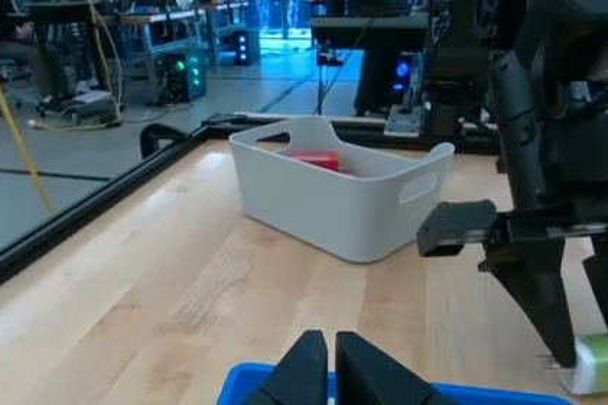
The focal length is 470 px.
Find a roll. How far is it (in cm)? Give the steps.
Pixel: (605, 362)
Opposite edges: (602, 333), (602, 392)
Apparent span = 392 - 333 = 59 px
Physical span ≈ 3.5 cm
Distance = focal length · physical span / apparent span = 470 · 3.5 / 59 = 27.9 cm
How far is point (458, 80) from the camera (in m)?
0.643
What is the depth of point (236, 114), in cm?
81.6
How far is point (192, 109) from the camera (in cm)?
455.8
